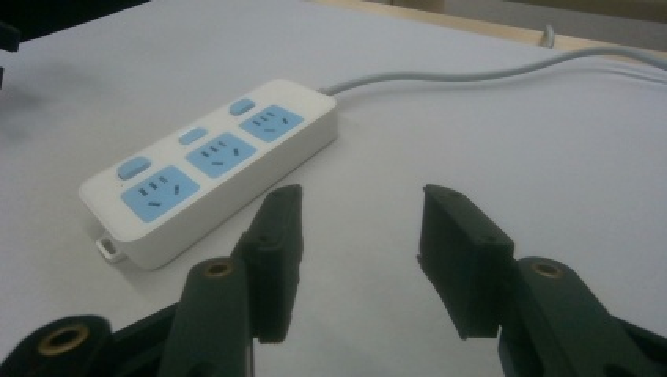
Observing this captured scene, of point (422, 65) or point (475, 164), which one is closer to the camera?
point (475, 164)

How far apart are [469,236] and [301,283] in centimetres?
12.3

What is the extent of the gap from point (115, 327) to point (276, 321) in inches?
5.46

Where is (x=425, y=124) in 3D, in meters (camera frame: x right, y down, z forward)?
(0.074, -0.051, 0.271)

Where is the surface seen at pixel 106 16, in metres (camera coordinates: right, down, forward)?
(-0.327, -0.251, 0.490)

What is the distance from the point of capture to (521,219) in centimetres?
20.3

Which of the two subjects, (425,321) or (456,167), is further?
(456,167)

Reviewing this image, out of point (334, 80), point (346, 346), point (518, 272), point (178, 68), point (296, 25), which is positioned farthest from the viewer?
point (296, 25)

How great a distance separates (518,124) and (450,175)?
0.279 feet

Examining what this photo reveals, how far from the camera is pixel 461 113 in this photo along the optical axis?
0.280m

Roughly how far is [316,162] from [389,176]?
0.053 metres

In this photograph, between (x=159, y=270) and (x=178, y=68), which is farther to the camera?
(x=178, y=68)

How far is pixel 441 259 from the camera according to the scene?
0.088m

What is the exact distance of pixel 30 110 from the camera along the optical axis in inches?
12.56

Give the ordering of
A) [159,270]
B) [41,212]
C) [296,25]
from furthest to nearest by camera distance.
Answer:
[296,25] → [41,212] → [159,270]

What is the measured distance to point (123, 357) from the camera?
61mm

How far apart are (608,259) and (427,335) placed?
0.362 feet

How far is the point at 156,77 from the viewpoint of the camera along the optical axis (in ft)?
1.151

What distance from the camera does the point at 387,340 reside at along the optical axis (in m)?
0.158

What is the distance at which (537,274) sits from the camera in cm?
6.7

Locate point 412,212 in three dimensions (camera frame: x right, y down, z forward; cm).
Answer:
(5.0, 1.4, 21.0)

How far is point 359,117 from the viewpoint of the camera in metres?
0.284
